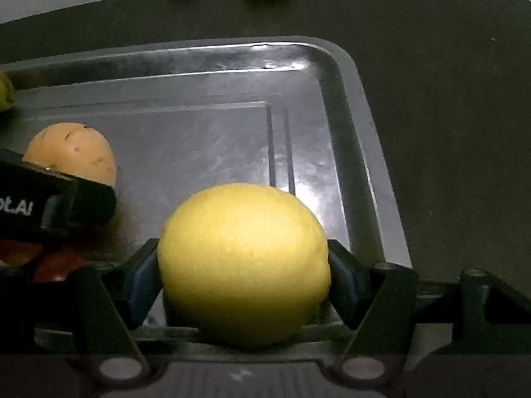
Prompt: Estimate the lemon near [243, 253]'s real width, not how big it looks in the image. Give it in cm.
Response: About 4.7 cm.

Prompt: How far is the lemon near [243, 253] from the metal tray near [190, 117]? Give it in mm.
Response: About 129 mm.

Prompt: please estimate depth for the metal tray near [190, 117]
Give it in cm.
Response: About 22.3 cm.

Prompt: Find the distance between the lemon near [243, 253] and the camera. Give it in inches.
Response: About 4.2 in.

